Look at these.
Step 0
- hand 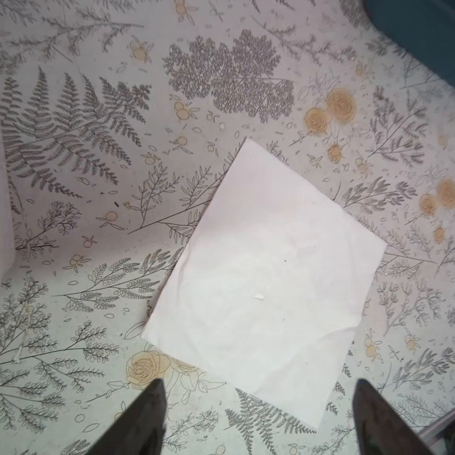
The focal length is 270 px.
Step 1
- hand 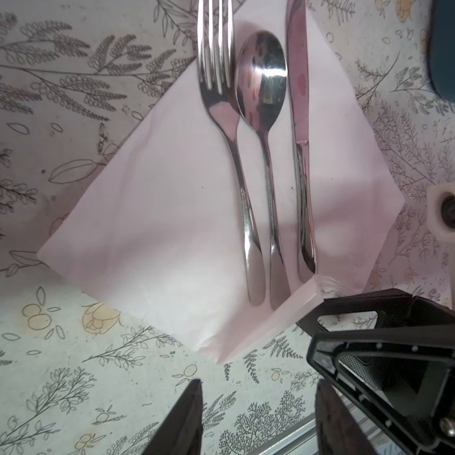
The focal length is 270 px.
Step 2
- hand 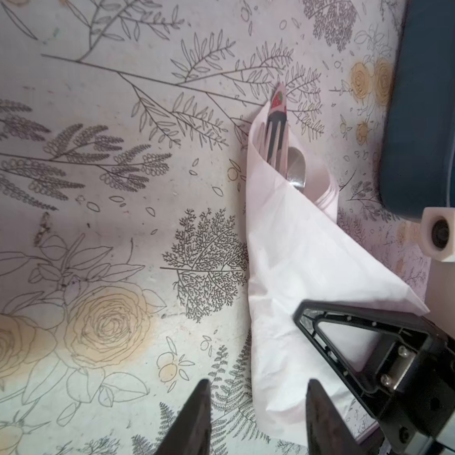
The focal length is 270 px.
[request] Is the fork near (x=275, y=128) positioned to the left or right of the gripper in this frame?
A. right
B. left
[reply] A. right
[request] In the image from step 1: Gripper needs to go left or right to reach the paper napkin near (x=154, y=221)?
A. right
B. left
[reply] B. left
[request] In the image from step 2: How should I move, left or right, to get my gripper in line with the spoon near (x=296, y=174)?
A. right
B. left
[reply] A. right
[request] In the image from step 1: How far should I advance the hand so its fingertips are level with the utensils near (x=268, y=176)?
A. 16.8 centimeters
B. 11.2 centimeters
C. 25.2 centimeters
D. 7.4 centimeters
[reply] B. 11.2 centimeters
